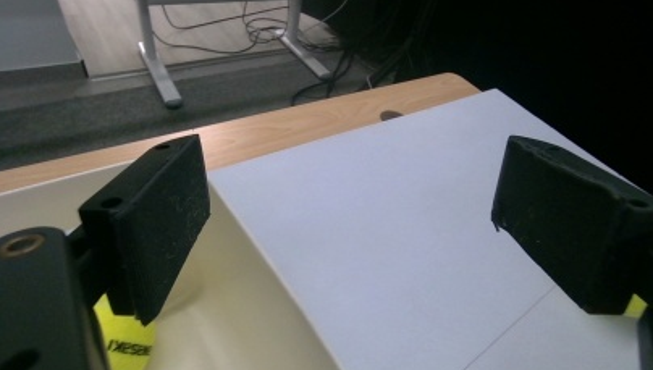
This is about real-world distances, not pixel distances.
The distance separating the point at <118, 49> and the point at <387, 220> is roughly 1.86 m.
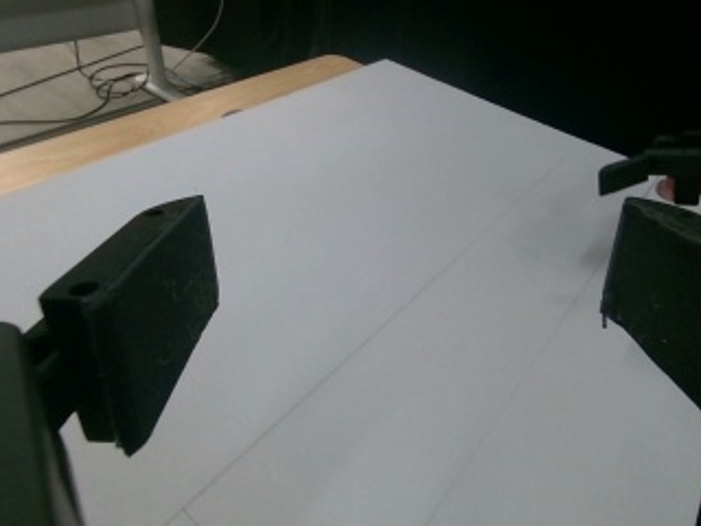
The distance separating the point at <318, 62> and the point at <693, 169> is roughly 0.53 m.
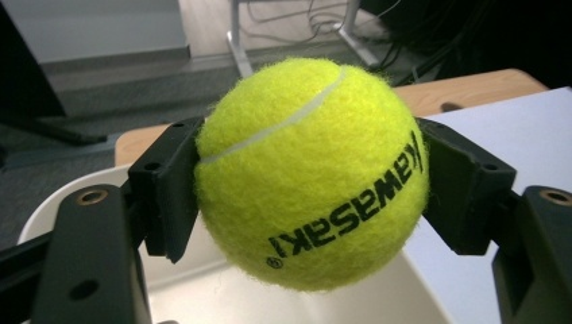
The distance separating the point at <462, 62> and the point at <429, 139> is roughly 1.67 m.
